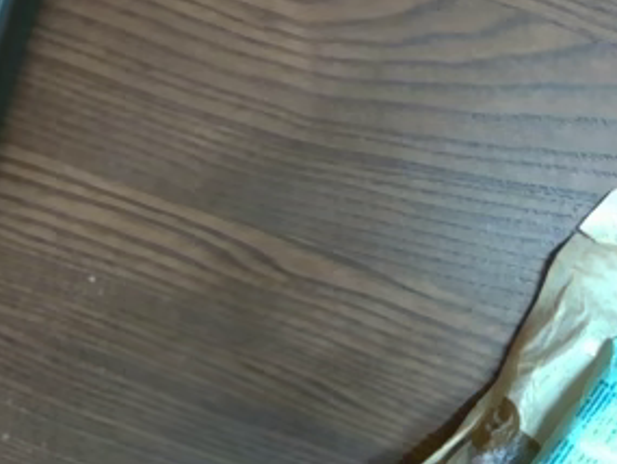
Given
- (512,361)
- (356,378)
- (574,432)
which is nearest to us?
(574,432)

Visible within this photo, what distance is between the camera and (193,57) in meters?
0.31

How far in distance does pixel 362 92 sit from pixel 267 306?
0.323 feet

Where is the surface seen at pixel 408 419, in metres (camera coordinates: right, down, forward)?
(0.043, 0.080, 0.294)

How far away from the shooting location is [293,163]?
30.3cm

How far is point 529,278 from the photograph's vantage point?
28.9 cm

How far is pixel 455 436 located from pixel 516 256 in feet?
0.26

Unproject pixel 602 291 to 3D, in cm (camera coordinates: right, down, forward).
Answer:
(11.8, 2.3, 26.8)

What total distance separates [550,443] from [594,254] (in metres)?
0.08

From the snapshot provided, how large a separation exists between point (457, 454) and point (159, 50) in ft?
0.68

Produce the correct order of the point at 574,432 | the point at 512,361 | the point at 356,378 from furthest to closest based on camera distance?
the point at 356,378, the point at 512,361, the point at 574,432

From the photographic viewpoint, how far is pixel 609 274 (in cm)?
27.1

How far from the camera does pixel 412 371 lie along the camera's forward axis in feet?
0.96

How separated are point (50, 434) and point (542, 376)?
20.9 cm

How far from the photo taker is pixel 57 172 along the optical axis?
0.32 m

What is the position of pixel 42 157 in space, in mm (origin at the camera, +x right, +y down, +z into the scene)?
(-110, -30, 316)

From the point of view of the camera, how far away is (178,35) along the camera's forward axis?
31.0 centimetres

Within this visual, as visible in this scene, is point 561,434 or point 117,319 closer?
point 561,434

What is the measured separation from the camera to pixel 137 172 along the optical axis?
12.23 inches

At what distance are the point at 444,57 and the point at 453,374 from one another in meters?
0.13

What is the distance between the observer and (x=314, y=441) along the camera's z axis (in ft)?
0.98

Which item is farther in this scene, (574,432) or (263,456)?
(263,456)
